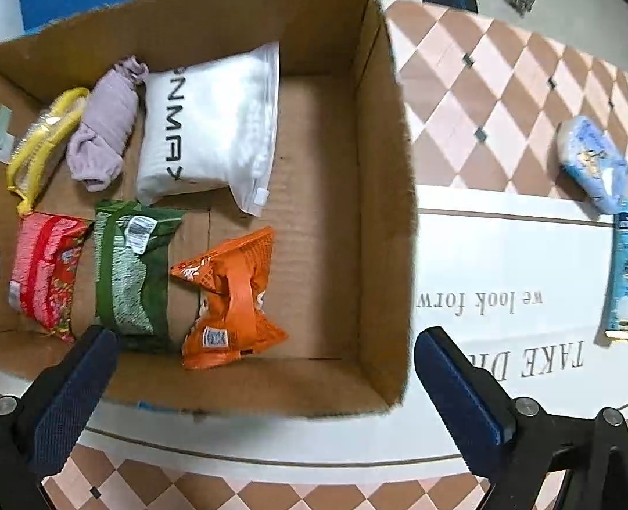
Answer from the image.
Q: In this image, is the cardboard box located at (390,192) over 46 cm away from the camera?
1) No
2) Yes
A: 1
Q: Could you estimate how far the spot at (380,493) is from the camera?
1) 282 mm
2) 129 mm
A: 1
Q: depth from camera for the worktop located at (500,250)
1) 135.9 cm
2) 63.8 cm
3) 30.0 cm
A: 3
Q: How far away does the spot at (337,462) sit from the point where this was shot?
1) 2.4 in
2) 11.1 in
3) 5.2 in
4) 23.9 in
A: 2
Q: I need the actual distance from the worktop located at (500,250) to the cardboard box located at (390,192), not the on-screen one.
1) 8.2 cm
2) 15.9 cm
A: 2
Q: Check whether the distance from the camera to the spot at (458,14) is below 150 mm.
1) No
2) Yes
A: 1
